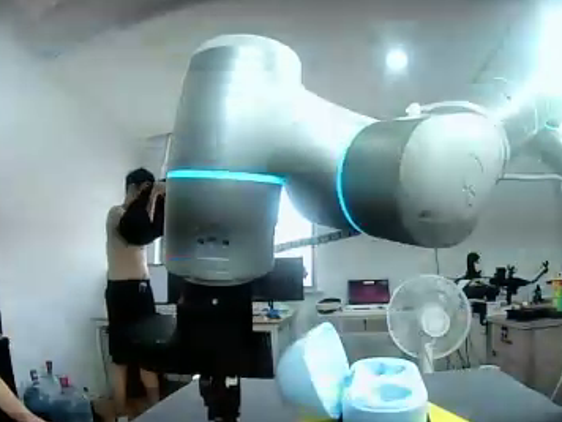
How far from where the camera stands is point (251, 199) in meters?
0.239

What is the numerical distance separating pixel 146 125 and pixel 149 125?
36mm

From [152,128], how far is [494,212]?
3.358 metres

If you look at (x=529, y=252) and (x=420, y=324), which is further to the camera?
(x=529, y=252)

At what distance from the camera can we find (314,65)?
2.363 meters

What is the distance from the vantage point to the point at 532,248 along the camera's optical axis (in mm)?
2228

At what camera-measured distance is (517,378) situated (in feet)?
3.473

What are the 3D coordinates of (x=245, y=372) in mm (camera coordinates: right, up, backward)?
(-36, -131, -257)

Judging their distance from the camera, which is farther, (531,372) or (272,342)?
(272,342)

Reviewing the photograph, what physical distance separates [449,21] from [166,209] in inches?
87.18

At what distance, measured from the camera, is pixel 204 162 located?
9.04 inches

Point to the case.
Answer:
[379,408]

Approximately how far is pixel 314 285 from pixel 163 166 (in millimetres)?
2007

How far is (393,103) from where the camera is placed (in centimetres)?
268.5

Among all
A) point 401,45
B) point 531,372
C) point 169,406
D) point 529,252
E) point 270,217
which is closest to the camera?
point 270,217

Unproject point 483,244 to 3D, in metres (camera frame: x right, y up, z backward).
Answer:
(1.664, -0.230, -2.376)

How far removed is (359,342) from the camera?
2058mm

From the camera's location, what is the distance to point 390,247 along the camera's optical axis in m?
2.597
